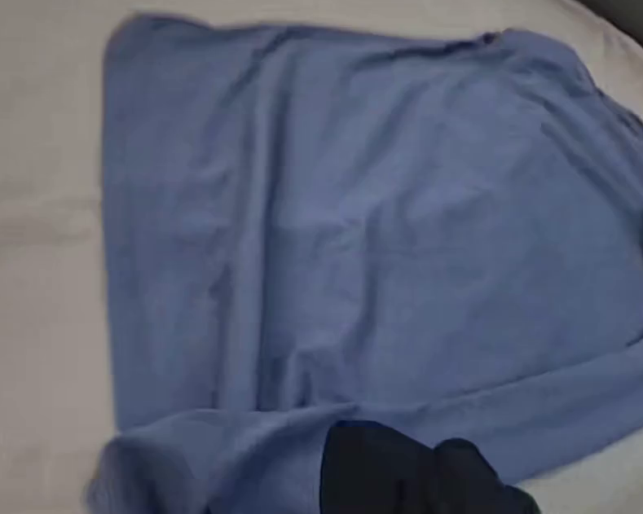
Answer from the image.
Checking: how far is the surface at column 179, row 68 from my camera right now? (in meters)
0.398 m
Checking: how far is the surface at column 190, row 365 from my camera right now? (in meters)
0.229 m
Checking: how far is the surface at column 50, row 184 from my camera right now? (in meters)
0.276 m
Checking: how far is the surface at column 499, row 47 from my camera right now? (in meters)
0.565 m
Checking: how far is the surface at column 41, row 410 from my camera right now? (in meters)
0.190 m
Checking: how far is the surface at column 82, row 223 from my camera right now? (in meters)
0.264 m
